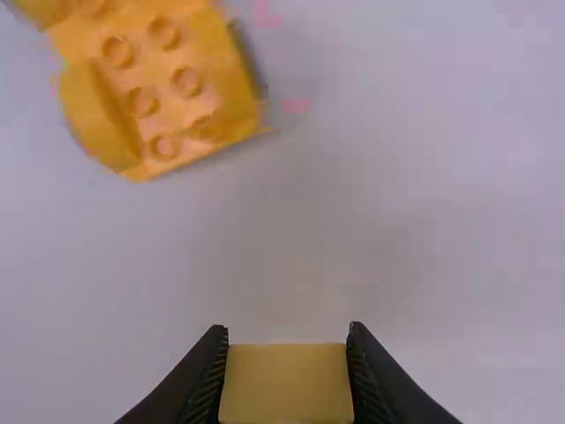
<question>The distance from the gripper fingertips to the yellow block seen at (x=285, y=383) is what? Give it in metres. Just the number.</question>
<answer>0.013</answer>
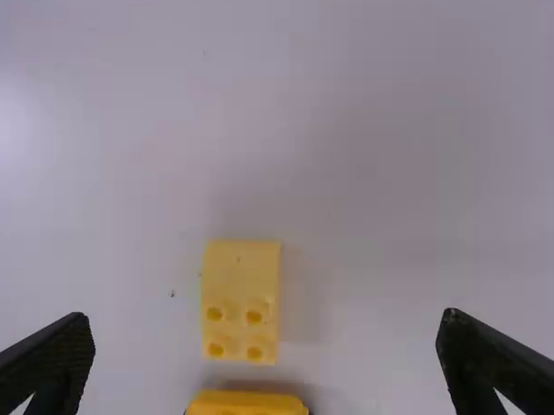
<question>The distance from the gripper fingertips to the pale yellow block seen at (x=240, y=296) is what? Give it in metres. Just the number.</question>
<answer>0.042</answer>
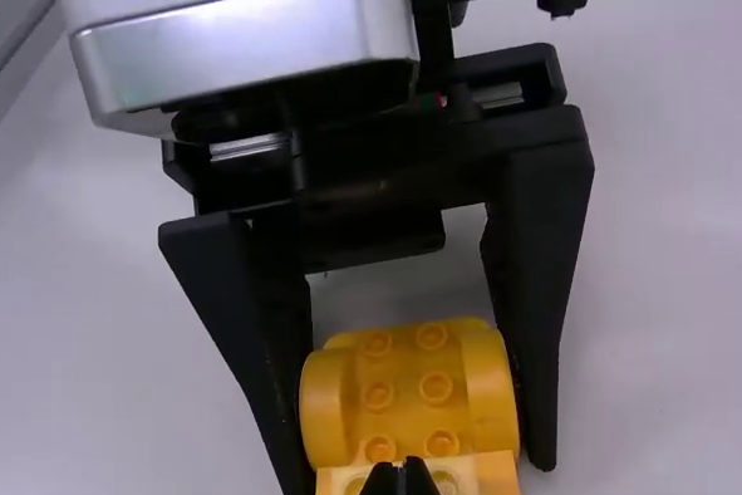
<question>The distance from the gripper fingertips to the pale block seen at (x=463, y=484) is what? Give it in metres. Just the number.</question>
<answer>0.016</answer>
